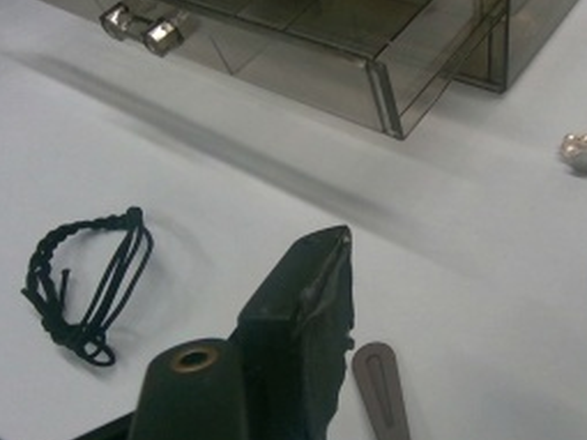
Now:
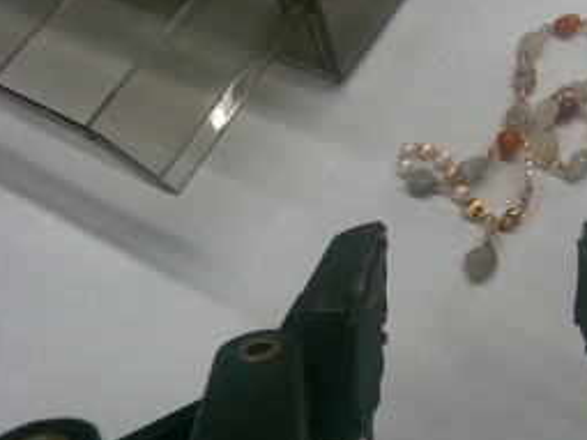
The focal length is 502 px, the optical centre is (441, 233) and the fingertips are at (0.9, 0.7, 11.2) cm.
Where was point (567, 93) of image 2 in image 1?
out of view
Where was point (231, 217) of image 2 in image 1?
[416, 187]
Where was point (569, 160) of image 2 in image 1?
out of view
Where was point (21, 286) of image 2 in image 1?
[234, 232]
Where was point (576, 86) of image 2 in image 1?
out of view
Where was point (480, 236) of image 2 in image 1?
out of view
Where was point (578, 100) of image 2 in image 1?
out of view
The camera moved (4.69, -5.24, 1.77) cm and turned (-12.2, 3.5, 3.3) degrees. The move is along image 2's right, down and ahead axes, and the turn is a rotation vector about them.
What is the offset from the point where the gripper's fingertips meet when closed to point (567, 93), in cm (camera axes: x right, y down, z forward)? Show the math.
Match in image 1: out of view, so can't triangulate
Estimated depth ~ 16.9 cm
Right of the camera = (x - centre x) * depth / focal length = (567 - 441) * 16.9 / 502 = 4.2 cm
Down from the camera = (y - centre y) * depth / focal length = (93 - 233) * 16.9 / 502 = -4.7 cm
Offset = (right, down, depth) - fingertips = (4.2, -4.7, 16.9) - (0.9, 0.7, 11.2) = (3.3, -5.4, 5.7) cm
Would closing now pinch that exact spot? no
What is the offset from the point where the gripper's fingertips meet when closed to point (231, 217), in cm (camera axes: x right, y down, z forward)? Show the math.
Match in image 1: (416, 187)
Lens distortion: small
Corrected for the turn = (416, 187) rotated by (12.2, -3.5, -3.3) degrees = (377, 77)
Disparity in x = 377 - 231 = 146 px
Pixels from centre = 377 - 441 = -64 px
Depth = (focal length * move right - pixels from centre * move ahead) / disparity = (502 * 4.69 - (-64) * 1.77) / 146 = (2354.38 - (-113.28)) / 146 = 2467.66 / 146 = 16.9 cm
Right of the camera = (x - centre x) * depth / focal length = (231 - 441) * 16.9 / 502 = -7.1 cm
Down from the camera = (y - centre y) * depth / focal length = (217 - 233) * 16.9 / 502 = -0.5 cm
Offset = (right, down, depth) - fingertips = (-7.1, -0.5, 16.9) - (0.9, 0.7, 11.2) = (-8.0, -1.2, 5.7) cm
Would closing now pinch that exact spot? no
